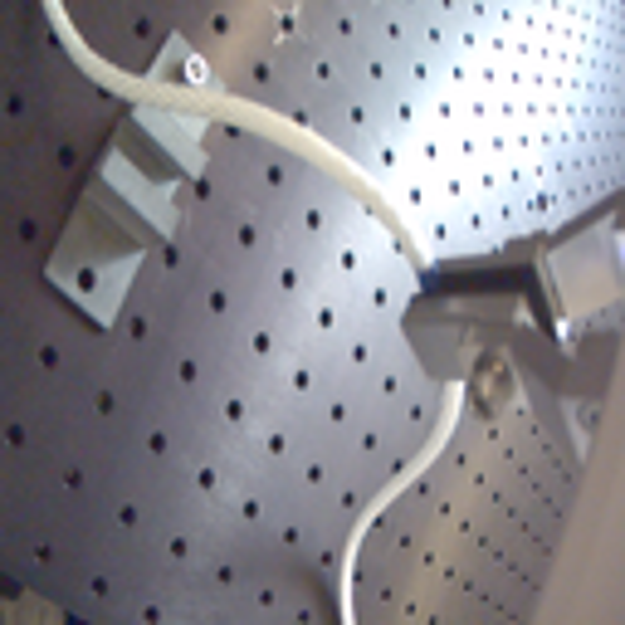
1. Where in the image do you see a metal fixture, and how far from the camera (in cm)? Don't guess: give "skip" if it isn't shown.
column 134, row 183, 15.6 centimeters
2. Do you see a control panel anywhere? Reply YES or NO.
NO
